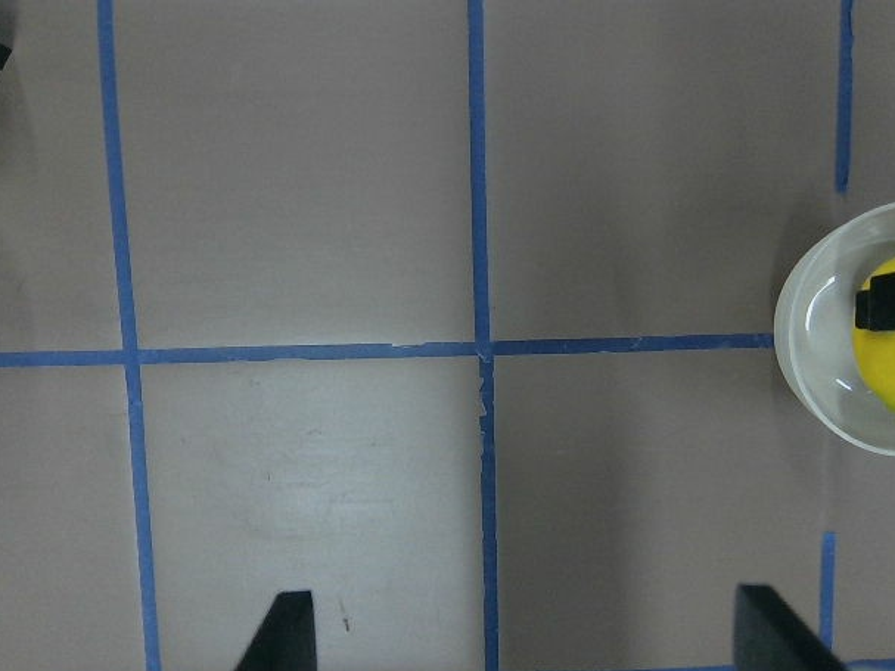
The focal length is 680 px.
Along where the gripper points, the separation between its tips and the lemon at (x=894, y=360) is 250 mm.
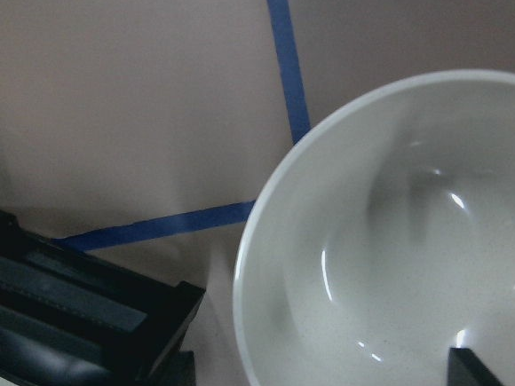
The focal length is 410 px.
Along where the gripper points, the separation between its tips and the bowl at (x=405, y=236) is 51 mm.
